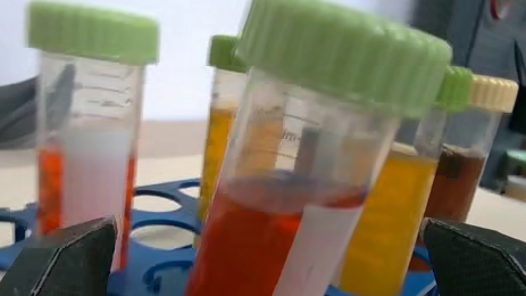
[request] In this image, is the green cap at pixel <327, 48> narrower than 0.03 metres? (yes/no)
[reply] yes
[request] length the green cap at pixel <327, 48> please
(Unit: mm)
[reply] About 34 millimetres.
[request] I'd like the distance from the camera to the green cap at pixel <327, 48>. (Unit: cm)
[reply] About 6.7 centimetres.
